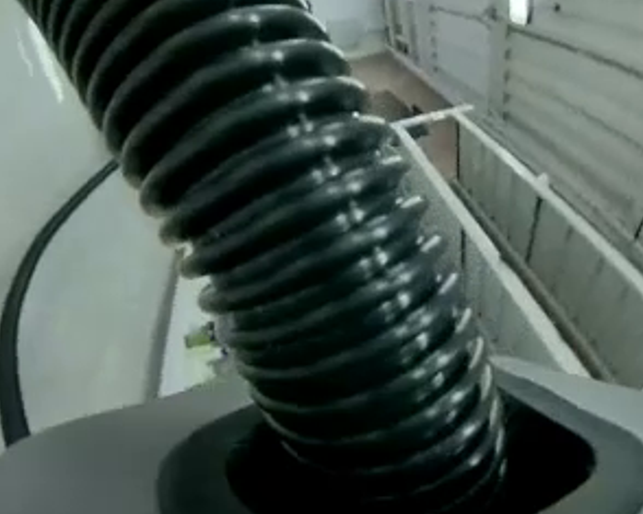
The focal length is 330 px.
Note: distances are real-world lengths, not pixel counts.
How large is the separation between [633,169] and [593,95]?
64.7 centimetres

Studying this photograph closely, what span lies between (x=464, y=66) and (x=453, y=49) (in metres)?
0.377

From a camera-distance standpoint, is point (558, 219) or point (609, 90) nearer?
point (558, 219)

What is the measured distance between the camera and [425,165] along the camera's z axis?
1676mm

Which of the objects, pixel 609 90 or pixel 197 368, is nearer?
pixel 197 368

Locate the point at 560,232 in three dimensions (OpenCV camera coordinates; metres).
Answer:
(1.097, -0.079, 1.278)

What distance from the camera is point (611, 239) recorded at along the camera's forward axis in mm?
1610

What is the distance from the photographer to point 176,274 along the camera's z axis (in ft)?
5.854

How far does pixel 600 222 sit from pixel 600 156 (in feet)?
2.129

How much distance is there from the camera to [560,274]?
1398 mm

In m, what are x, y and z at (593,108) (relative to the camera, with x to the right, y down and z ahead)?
(1.992, -1.068, 1.754)

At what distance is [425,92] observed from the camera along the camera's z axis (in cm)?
388.2

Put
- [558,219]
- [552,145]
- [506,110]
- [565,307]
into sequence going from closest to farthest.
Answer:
1. [558,219]
2. [565,307]
3. [552,145]
4. [506,110]

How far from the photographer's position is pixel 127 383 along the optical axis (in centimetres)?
121.8

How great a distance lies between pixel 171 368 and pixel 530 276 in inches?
72.19

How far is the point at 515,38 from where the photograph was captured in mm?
2338

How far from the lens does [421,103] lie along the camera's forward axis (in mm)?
3687

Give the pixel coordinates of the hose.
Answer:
[291,206]
